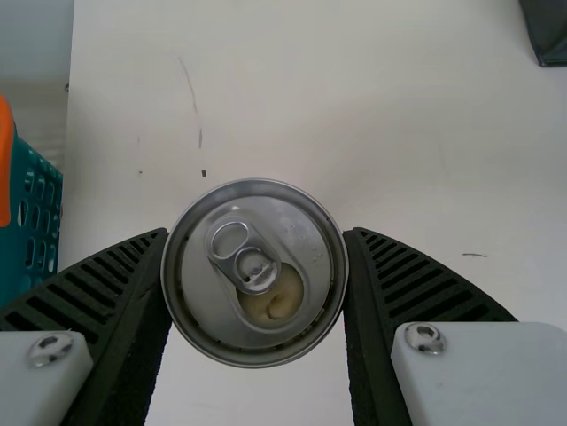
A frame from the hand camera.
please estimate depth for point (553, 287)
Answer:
0.311 m
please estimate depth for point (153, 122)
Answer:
0.333 m
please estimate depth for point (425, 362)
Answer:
0.063 m
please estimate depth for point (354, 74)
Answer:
0.356 m
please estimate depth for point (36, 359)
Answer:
0.063 m
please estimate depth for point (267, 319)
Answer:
0.101 m
